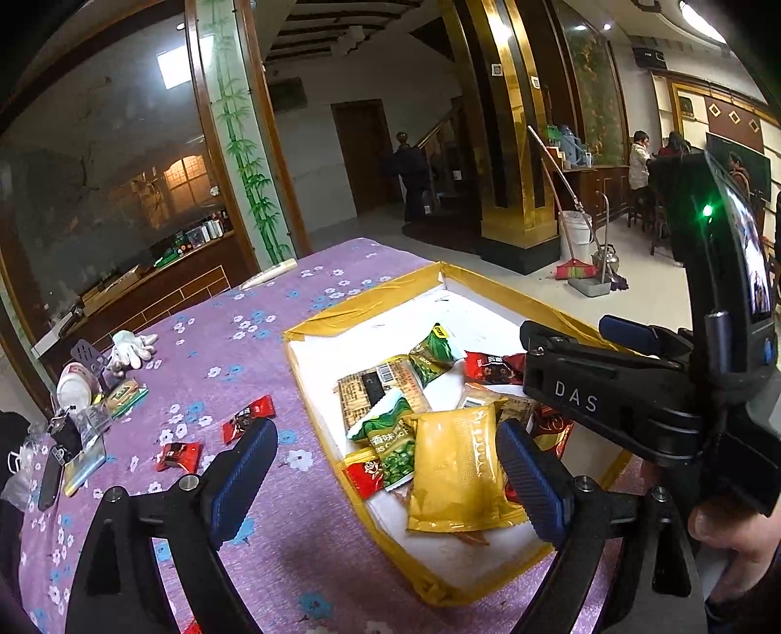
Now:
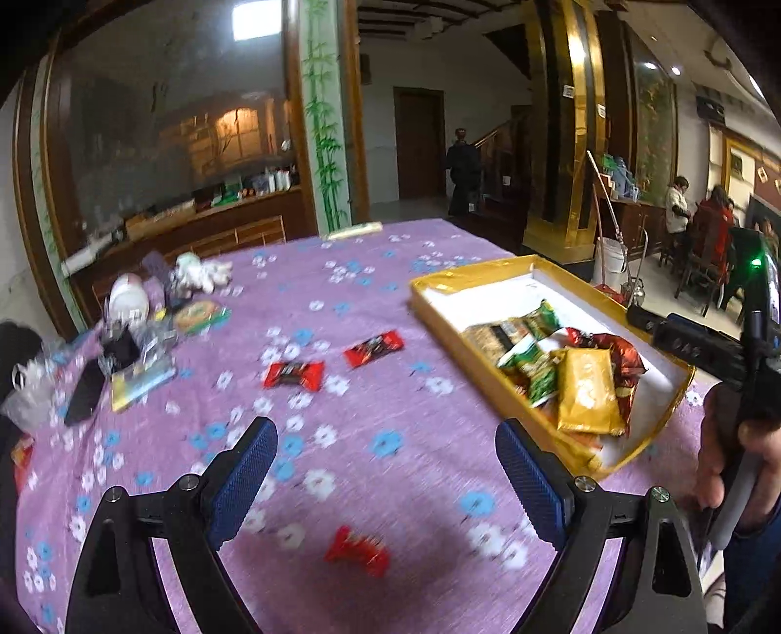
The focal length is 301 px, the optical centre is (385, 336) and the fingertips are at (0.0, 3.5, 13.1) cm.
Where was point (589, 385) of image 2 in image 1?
[453, 463]
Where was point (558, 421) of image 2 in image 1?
[409, 518]
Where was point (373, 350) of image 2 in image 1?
[241, 423]
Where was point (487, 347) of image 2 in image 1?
[351, 408]
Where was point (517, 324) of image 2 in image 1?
[398, 366]
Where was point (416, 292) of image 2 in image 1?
[287, 347]
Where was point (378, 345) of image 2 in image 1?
[246, 416]
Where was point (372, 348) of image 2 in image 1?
[241, 421]
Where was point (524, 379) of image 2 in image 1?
[376, 454]
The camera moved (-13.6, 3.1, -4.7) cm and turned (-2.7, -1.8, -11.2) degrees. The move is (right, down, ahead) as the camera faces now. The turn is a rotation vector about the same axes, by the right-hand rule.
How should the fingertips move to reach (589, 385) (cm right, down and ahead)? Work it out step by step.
Match in image 1: (453, 463)
Lens distortion: too large to triangulate
Depth ≈ 19.9 cm
Right of the camera ≈ 16.4 cm
Down from the camera ≈ 3.9 cm
From the fingertips = (right, down, depth) - fingertips = (16.4, 3.9, 19.9) - (0.0, 3.5, 13.1) = (16.4, 0.4, 6.8) cm
Between the fingers? no
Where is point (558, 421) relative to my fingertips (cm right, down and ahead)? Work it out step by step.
Match in image 1: (409, 518)
Lens distortion: too large to triangulate
Depth ≈ 20.1 cm
Right of the camera ≈ 13.5 cm
Down from the camera ≈ 6.6 cm
From the fingertips = (right, down, depth) - fingertips = (13.5, 6.6, 20.1) - (0.0, 3.5, 13.1) = (13.5, 3.1, 7.0) cm
Between the fingers? no
